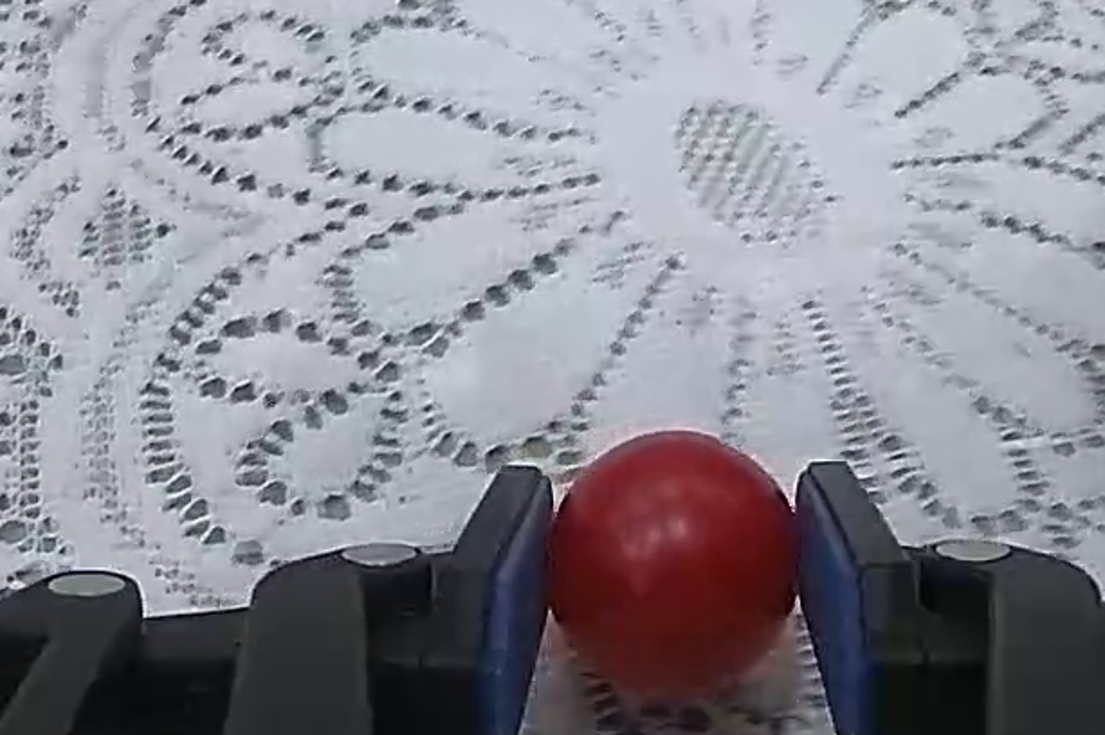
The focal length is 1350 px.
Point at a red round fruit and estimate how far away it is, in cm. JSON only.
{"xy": [676, 548], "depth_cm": 14.0}
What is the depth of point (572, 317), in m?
0.21
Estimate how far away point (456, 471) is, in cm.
18.6
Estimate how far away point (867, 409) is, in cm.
21.0
